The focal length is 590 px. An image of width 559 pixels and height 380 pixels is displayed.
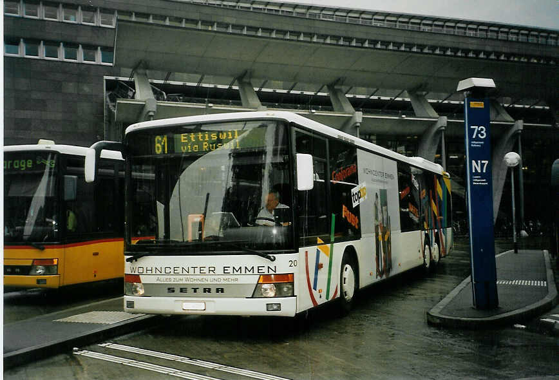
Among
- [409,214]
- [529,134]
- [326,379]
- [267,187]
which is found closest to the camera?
[326,379]

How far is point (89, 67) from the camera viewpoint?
7.59 m

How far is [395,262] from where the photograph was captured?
1148 cm

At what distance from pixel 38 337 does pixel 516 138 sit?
23.4 ft

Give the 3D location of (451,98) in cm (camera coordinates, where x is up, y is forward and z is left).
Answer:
(145, 941, -272)

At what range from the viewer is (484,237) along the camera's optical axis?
880 cm

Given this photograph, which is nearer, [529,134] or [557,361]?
[557,361]

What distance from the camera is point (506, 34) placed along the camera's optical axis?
7.93 metres

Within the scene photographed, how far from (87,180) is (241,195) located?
2016 millimetres

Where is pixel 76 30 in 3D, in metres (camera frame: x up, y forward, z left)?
(1.96, 7.30, 2.50)

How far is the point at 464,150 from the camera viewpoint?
29.8 feet

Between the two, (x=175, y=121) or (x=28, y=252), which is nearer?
(x=175, y=121)

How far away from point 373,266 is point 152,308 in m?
4.30

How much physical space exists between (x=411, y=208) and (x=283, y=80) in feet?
18.1

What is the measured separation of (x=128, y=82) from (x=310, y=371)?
4.36 meters

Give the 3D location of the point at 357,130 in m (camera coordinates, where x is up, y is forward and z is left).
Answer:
(0.96, 9.57, -1.26)

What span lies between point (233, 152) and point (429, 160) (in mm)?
5314

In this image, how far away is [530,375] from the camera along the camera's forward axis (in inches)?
231

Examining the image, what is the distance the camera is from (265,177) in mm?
7102

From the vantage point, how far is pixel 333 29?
8156mm

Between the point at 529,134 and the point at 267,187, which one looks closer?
the point at 267,187

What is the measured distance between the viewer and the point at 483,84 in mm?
8711

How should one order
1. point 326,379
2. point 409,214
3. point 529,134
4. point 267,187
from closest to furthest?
point 326,379, point 267,187, point 529,134, point 409,214
